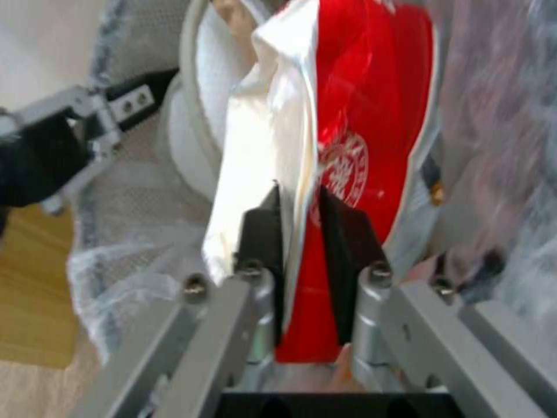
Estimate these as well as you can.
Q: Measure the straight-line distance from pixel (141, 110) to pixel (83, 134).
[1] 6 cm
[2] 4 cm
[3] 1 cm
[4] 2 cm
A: [2]
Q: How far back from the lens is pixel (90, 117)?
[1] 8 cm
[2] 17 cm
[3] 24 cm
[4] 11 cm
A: [2]
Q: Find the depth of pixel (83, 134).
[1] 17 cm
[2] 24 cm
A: [1]
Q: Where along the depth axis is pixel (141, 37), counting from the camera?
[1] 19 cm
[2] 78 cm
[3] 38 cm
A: [1]
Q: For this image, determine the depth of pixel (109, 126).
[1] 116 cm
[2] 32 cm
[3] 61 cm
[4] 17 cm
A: [4]
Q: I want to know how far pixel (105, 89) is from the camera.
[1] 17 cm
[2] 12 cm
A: [1]
